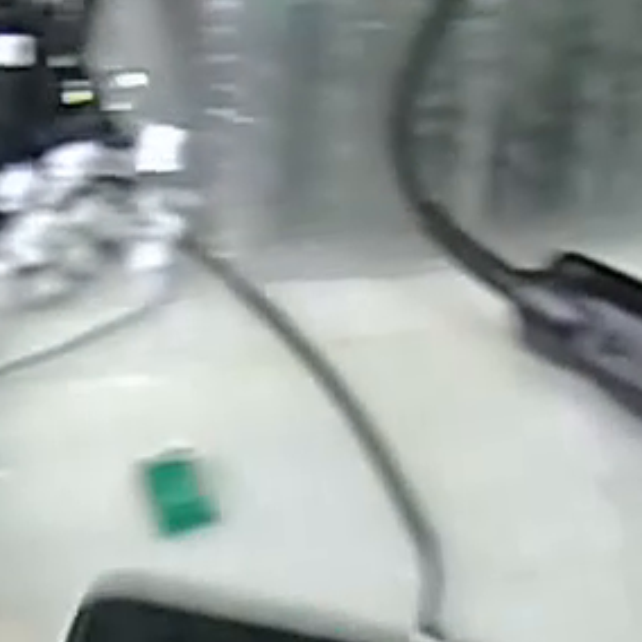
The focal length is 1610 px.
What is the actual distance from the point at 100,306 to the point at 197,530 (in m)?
0.095

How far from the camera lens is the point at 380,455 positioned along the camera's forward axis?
48.7 centimetres

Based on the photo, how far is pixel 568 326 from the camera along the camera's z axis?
49.9 cm

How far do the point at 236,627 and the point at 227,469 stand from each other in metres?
0.206

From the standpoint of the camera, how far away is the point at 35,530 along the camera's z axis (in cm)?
45.8

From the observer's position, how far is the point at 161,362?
50.6cm

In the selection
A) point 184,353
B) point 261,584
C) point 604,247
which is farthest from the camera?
point 604,247

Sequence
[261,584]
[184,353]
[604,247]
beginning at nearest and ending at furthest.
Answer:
[261,584] < [184,353] < [604,247]

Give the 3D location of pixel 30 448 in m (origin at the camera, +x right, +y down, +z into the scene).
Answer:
(-0.084, 0.037, 0.475)

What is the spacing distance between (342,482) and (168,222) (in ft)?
0.401

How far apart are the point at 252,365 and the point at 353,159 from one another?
8.6 centimetres

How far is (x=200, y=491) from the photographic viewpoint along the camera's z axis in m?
0.473

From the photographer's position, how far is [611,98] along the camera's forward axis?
54.5 cm

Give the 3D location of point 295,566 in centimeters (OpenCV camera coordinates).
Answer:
(-0.7, 6.9, 45.7)

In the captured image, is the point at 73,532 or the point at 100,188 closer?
the point at 73,532

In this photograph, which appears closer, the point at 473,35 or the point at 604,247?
the point at 473,35

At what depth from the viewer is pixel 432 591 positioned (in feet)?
1.486

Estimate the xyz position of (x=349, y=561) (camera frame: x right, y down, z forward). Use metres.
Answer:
(0.008, 0.069, 0.458)

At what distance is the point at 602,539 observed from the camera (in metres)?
0.471

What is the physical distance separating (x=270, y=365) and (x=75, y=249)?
0.076m

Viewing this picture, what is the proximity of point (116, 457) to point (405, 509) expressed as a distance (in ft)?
0.283

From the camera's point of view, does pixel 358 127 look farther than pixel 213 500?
Yes

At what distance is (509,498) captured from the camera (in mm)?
481
